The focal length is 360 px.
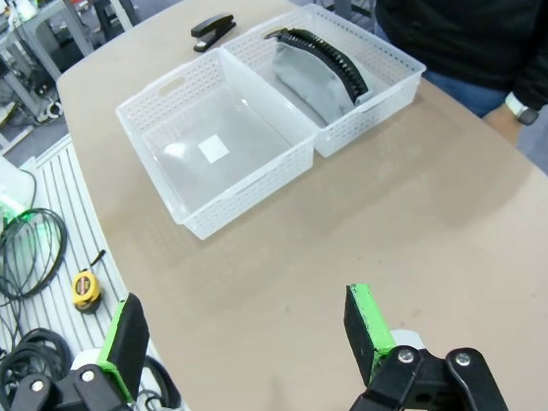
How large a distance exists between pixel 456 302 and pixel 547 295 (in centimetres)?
12.2

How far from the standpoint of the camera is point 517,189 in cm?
40.8

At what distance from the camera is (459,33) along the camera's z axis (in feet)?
1.54

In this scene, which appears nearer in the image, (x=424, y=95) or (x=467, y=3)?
(x=467, y=3)

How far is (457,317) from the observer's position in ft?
1.20

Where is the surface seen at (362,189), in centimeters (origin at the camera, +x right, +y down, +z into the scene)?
(12.1, -2.3, 48.2)

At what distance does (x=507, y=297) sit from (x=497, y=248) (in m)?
0.07

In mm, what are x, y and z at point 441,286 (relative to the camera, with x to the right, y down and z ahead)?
(200, 96, 391)

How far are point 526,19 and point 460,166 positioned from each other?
10.02 inches

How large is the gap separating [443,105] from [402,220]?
230 millimetres

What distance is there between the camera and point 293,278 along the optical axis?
0.44 m

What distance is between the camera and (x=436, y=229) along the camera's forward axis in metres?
0.43

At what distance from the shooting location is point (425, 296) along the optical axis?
1.283ft

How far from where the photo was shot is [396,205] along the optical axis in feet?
1.48

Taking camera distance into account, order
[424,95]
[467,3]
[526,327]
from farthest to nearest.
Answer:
[424,95], [467,3], [526,327]

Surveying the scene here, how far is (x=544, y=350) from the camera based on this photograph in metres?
0.30

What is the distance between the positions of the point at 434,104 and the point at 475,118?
74 millimetres

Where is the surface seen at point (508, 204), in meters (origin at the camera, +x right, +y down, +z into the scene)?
(0.310, -0.004, 0.406)

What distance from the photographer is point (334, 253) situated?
0.44 metres

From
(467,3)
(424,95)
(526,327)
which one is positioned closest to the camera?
(526,327)

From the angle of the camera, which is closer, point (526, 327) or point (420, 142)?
point (526, 327)

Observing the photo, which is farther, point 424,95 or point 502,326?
point 424,95

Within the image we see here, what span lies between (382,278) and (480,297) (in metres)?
0.12
